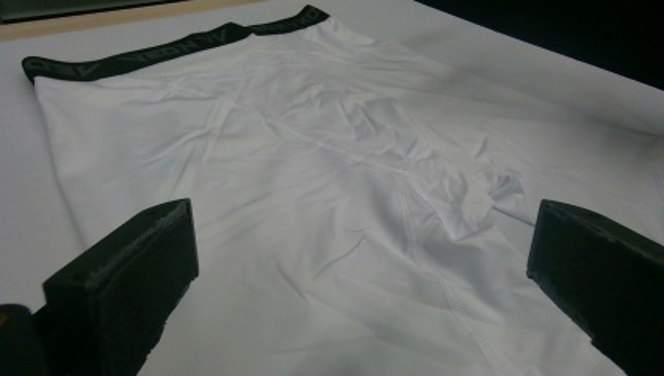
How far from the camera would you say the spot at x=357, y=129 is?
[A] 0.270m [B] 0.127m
A

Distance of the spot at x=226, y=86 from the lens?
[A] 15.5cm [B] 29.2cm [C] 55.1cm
B

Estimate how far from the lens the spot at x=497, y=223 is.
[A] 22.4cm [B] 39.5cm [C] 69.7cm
A

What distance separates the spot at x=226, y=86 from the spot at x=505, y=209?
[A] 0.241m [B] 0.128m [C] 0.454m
A

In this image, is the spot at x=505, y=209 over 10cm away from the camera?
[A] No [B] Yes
B

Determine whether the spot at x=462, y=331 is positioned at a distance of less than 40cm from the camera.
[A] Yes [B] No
A

